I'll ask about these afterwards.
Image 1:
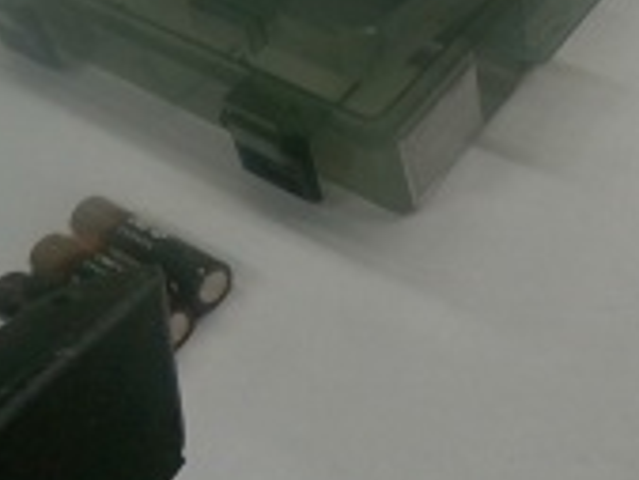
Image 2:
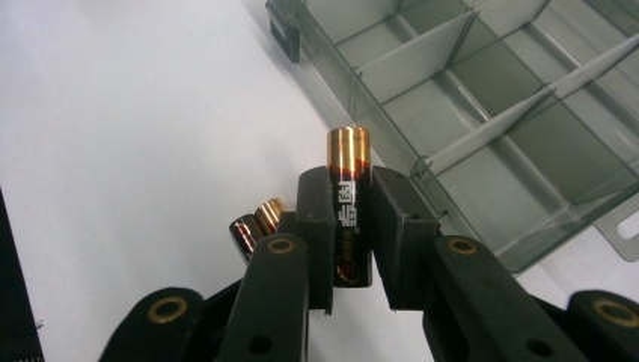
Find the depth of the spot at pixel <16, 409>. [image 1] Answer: 7 centimetres.
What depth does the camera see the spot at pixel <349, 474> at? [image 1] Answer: 19 centimetres.
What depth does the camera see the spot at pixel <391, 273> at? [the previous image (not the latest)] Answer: 22 centimetres.
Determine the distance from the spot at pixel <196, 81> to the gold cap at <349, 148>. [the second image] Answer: 13 centimetres.
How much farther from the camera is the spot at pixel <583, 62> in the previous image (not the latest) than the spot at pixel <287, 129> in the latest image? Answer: 7 centimetres.
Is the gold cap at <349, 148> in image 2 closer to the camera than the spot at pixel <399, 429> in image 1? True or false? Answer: True.
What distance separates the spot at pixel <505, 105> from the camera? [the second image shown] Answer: 16 centimetres.
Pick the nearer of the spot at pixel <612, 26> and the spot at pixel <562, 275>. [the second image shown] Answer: The spot at pixel <562, 275>.
